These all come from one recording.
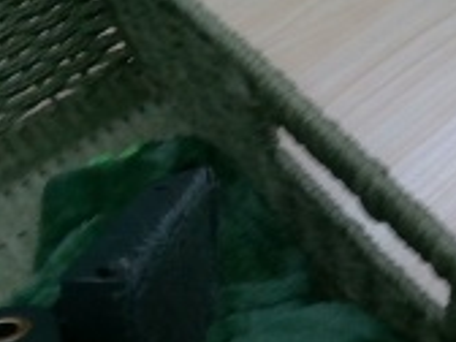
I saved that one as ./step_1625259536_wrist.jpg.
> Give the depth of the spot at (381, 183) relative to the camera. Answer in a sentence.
The spot at (381, 183) is at a depth of 14.3 centimetres.
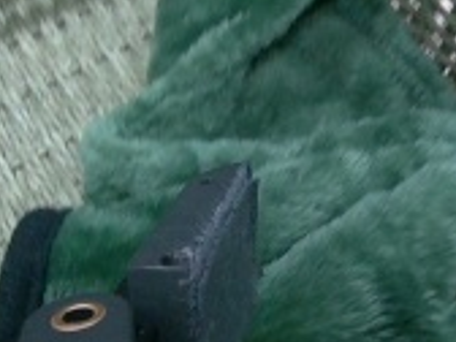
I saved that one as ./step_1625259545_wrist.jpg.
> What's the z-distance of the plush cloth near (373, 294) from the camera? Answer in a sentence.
By my estimate, the plush cloth near (373, 294) is 12.8 centimetres from the camera.
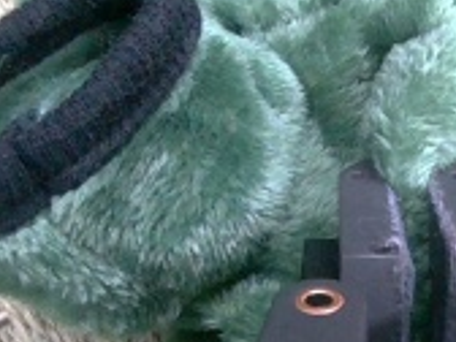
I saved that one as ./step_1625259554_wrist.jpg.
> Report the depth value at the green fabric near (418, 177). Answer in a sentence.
The green fabric near (418, 177) appears at a camera distance of 9.8 centimetres.
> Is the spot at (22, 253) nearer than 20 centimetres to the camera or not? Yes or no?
yes
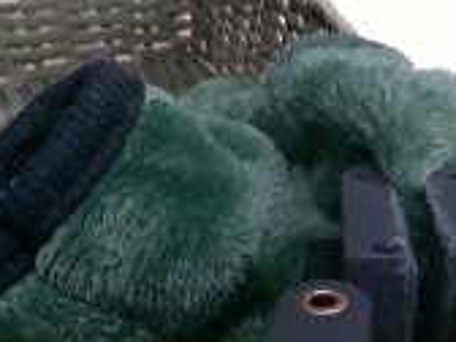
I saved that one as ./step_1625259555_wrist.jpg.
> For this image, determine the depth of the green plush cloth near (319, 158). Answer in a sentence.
Looking through the camera, the green plush cloth near (319, 158) is about 12.7 centimetres away.
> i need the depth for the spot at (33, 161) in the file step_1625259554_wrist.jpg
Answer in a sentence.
The z-distance from the camera to the spot at (33, 161) in the file step_1625259554_wrist.jpg is 9.9 centimetres.
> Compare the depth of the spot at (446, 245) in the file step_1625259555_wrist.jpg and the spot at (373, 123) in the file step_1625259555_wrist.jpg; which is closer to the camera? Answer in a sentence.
Between the spot at (446, 245) in the file step_1625259555_wrist.jpg and the spot at (373, 123) in the file step_1625259555_wrist.jpg, the one closer to the camera is the spot at (446, 245) in the file step_1625259555_wrist.jpg.
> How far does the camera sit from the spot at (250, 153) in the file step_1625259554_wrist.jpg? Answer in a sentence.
The estimated depth of the spot at (250, 153) in the file step_1625259554_wrist.jpg from the camera is 11.3 centimetres.
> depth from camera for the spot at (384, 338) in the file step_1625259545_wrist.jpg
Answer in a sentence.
By my estimate, the spot at (384, 338) in the file step_1625259545_wrist.jpg is 12.7 centimetres from the camera.
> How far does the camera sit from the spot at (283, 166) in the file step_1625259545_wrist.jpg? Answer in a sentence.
The distance between the lens and the spot at (283, 166) in the file step_1625259545_wrist.jpg is 15.7 centimetres.
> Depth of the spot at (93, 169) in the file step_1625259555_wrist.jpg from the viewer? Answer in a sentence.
The spot at (93, 169) in the file step_1625259555_wrist.jpg sits 10.2 centimetres from the camera.
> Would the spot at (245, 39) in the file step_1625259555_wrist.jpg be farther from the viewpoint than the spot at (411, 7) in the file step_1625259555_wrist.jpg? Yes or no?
no
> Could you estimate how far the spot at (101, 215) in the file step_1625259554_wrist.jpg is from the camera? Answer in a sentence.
In camera coordinates, the spot at (101, 215) in the file step_1625259554_wrist.jpg has a depth of 10.3 centimetres.
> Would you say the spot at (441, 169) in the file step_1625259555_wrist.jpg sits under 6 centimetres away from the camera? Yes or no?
no
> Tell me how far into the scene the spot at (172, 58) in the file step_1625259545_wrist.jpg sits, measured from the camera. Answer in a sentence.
From the lens, the spot at (172, 58) in the file step_1625259545_wrist.jpg is about 20.8 centimetres away.
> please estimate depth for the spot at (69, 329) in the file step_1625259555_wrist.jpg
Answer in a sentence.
The distance from the camera to the spot at (69, 329) in the file step_1625259555_wrist.jpg is 10.1 centimetres.
